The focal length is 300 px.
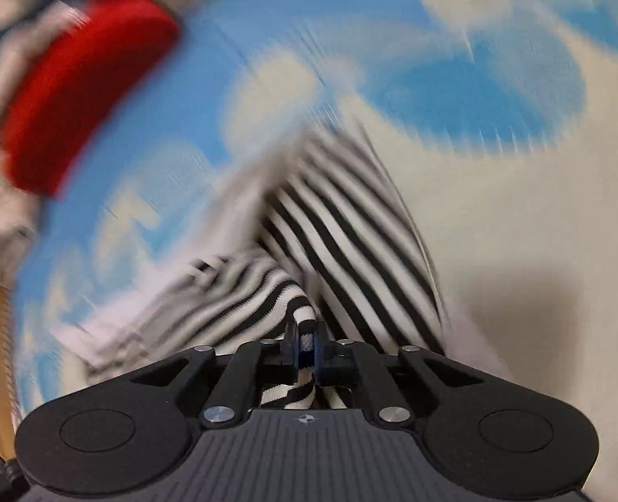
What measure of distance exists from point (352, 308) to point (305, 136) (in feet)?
0.511

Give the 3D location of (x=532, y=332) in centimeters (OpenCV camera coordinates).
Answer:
(14.2, 5.1, 14.4)

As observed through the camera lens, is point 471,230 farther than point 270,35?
No

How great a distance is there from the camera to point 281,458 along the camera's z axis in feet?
0.143

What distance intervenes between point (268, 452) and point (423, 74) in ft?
0.982

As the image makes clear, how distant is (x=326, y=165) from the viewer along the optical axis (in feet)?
0.767

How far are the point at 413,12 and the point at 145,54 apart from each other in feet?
1.743

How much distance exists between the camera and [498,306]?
0.159 meters

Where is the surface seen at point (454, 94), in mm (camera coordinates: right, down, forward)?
(127, -138, 211)

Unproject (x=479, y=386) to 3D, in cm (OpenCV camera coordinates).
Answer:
(4.3, 3.4, 6.1)

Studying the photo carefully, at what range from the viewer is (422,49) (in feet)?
0.783

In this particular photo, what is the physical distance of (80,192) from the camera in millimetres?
528

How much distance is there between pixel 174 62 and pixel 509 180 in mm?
648

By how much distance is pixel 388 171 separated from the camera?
0.722 feet

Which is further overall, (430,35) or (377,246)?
(430,35)

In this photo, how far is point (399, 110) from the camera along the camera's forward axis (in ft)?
0.756

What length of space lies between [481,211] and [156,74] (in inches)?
26.88

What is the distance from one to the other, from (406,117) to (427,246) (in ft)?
0.378

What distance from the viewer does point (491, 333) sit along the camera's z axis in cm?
15.7

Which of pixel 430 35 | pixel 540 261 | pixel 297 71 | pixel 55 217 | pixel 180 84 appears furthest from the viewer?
pixel 55 217

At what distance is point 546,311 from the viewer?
5.62 inches

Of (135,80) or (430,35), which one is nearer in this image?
(430,35)

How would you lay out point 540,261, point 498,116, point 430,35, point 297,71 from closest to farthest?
point 540,261, point 498,116, point 430,35, point 297,71
